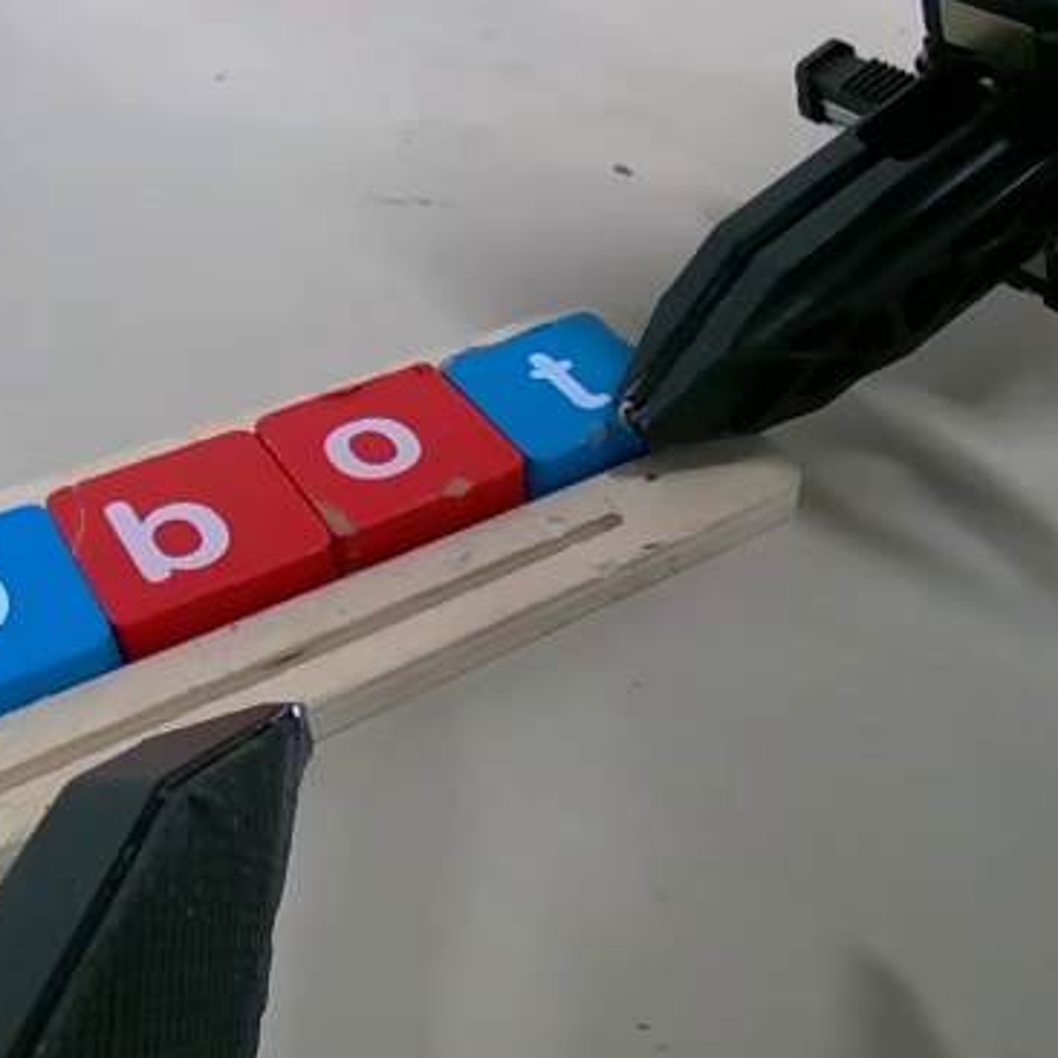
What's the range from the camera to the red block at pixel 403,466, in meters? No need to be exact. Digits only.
0.16
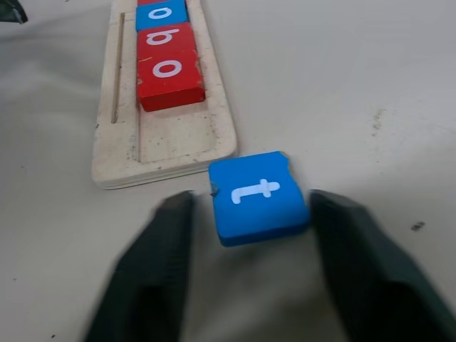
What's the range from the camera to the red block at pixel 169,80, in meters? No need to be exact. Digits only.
0.13
